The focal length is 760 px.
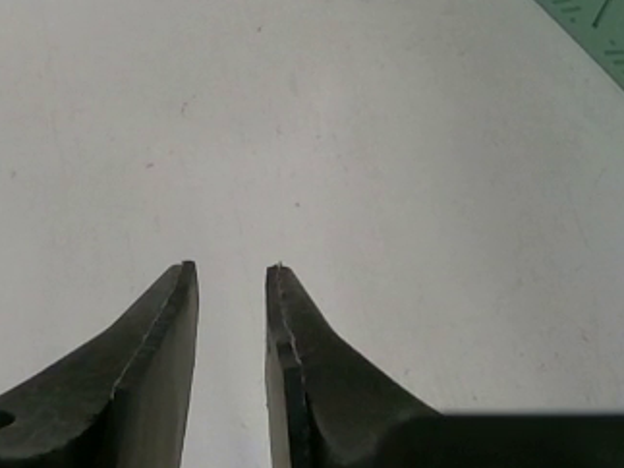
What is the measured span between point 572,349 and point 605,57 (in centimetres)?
13.8

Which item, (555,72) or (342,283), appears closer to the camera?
(342,283)

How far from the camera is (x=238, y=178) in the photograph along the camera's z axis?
34.6cm

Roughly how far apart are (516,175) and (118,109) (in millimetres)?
189

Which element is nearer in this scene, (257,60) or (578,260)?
(578,260)

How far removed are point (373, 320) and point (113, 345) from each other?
0.754 feet

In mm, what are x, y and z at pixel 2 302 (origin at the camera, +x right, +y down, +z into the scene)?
(-137, 30, 328)

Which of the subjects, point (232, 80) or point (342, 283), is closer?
point (342, 283)

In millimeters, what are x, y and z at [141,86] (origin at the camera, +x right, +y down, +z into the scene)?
(-84, -73, 364)

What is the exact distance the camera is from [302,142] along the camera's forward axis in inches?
13.88

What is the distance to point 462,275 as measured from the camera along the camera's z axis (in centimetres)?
33.0

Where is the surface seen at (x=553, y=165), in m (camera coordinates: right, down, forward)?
(0.108, -0.031, 0.347)

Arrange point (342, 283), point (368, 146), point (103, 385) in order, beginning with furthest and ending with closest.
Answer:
point (368, 146) → point (342, 283) → point (103, 385)

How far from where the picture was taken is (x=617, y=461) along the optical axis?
34 mm

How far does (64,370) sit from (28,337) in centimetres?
24.9

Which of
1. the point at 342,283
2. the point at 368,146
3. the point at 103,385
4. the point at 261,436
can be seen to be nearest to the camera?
the point at 103,385

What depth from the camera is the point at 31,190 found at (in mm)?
346

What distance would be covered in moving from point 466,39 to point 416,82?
3.5cm

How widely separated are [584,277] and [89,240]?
216 millimetres

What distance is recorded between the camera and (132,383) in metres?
0.088

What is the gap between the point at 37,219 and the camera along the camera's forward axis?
341 millimetres

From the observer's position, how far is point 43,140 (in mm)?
355

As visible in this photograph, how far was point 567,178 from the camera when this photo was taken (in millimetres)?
344
